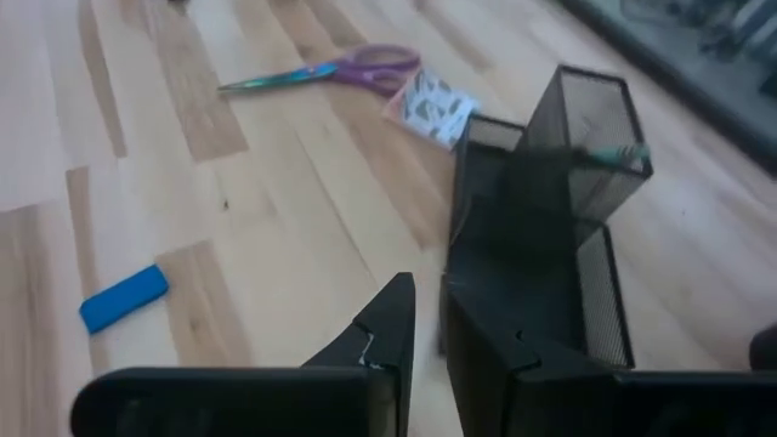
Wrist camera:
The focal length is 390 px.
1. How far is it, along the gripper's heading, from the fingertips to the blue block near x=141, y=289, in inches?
about 4.9 in
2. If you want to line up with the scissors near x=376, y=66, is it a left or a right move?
left
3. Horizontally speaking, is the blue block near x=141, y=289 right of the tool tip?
nope
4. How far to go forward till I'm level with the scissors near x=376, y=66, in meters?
about 0.350 m
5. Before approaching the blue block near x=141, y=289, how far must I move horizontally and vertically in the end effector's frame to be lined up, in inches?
left by 6.7 in; down by 2.9 in
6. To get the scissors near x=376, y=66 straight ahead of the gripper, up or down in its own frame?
up
